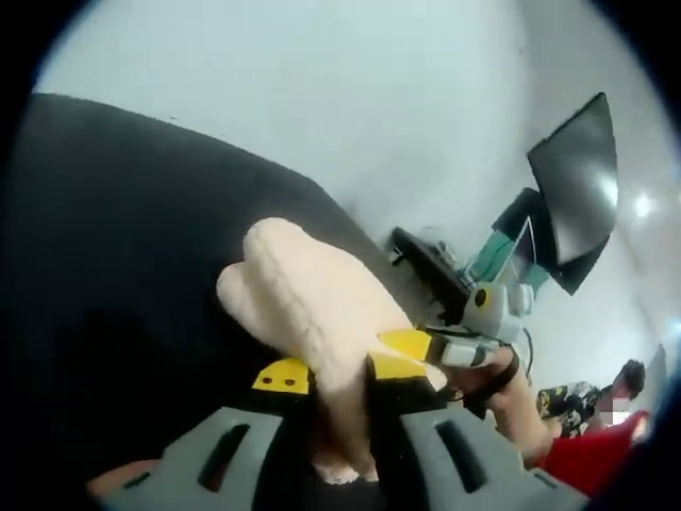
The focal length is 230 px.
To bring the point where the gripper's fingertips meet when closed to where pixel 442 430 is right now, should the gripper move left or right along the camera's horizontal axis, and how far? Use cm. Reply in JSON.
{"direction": "right", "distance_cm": 3.3}

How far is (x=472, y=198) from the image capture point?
4.851ft

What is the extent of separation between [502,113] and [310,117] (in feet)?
4.242

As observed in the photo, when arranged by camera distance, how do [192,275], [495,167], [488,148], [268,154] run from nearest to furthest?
1. [192,275]
2. [268,154]
3. [488,148]
4. [495,167]

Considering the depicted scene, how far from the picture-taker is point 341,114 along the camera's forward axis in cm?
61.3

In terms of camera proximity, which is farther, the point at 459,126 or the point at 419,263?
the point at 419,263

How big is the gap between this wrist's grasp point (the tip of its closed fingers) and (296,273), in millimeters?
48

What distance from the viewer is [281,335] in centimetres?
12.2

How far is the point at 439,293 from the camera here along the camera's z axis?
1247 mm

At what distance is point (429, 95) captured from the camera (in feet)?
2.219

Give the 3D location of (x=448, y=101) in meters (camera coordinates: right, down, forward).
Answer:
(0.453, -0.678, 0.737)

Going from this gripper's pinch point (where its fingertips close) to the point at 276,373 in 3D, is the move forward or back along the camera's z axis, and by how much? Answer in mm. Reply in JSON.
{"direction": "back", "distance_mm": 35}

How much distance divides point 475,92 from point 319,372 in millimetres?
1250

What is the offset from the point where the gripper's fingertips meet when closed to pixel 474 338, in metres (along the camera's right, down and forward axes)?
(0.141, 0.037, 0.078)

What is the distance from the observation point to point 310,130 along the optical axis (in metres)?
0.609

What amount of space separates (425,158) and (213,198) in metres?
0.954

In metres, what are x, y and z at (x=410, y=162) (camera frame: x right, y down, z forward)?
(0.293, -0.423, 0.922)

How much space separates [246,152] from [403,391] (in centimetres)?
63.3

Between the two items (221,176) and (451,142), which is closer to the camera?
(221,176)

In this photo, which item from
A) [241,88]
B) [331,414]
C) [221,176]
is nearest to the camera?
[331,414]

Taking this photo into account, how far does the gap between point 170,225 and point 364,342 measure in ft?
0.697

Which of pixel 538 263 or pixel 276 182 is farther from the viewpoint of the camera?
pixel 538 263

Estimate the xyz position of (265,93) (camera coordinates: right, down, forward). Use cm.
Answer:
(-20.8, -42.8, 44.9)

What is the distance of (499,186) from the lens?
62.90 inches

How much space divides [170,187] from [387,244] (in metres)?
1.216

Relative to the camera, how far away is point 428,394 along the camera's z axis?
67 mm

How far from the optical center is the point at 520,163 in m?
1.482
